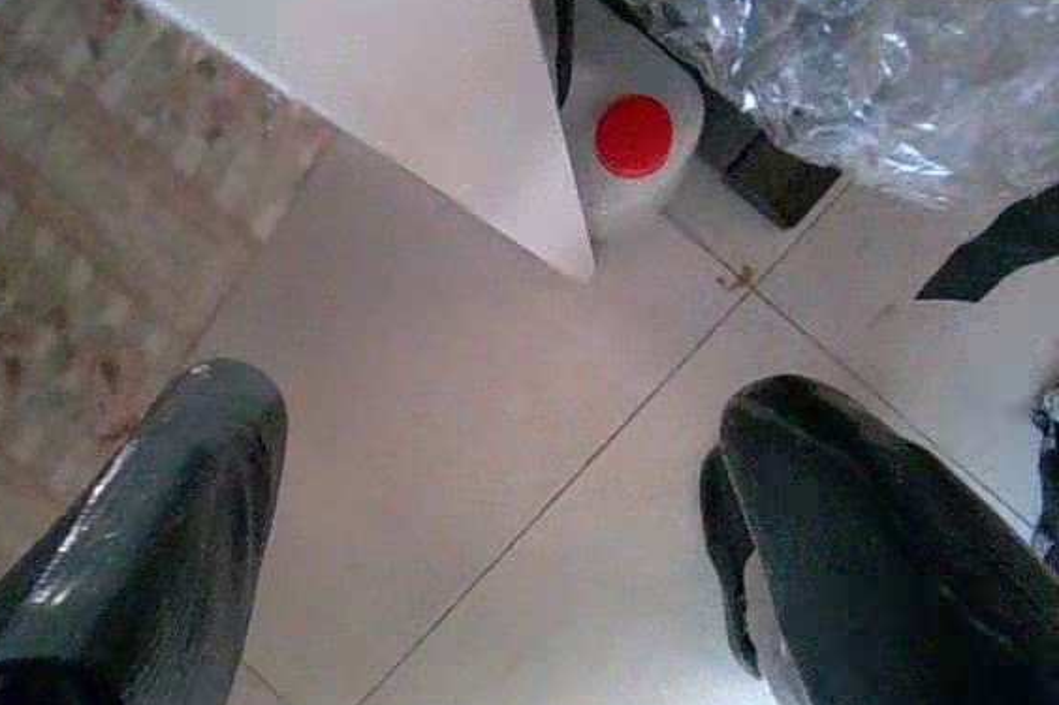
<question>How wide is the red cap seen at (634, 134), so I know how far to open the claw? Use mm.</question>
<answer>40 mm, roughly.</answer>
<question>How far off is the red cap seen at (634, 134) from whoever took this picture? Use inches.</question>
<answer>Looks like 16 in.</answer>
